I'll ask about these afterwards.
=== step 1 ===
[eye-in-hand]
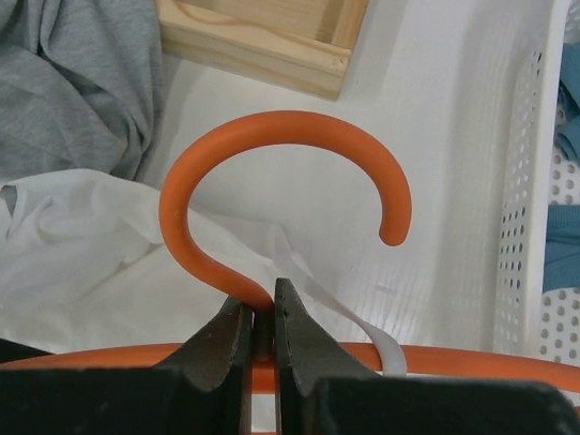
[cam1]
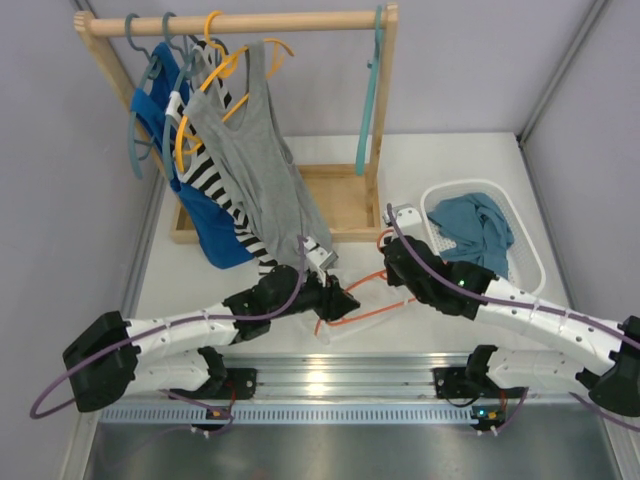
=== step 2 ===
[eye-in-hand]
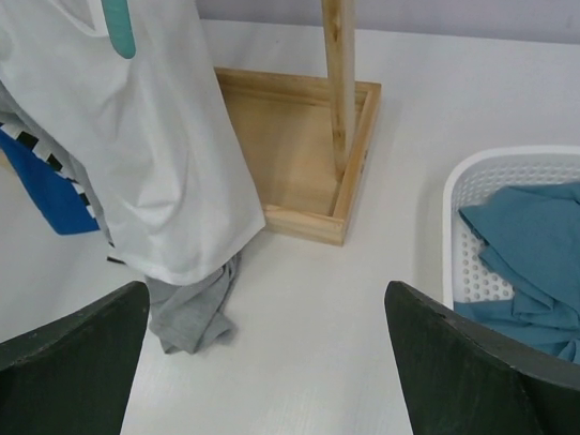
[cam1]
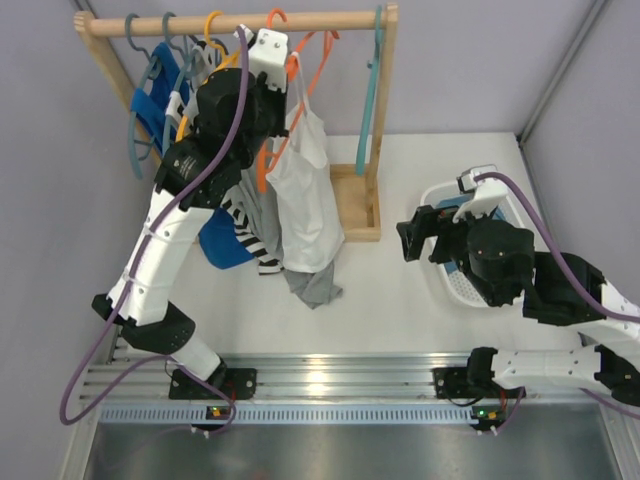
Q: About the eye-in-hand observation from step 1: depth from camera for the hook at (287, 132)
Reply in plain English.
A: 8.5 cm from the camera.
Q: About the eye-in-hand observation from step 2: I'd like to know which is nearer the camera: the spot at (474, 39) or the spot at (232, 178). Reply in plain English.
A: The spot at (232, 178) is closer.
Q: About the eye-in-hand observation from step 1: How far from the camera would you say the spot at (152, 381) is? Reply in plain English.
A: Somewhere near 3.3 cm.
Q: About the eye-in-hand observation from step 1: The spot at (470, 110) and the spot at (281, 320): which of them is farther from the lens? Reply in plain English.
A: The spot at (470, 110) is the more distant one.
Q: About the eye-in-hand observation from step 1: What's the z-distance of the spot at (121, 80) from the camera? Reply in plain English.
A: 28.5 cm from the camera.
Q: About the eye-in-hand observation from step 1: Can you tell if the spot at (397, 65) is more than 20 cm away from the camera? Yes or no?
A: Yes
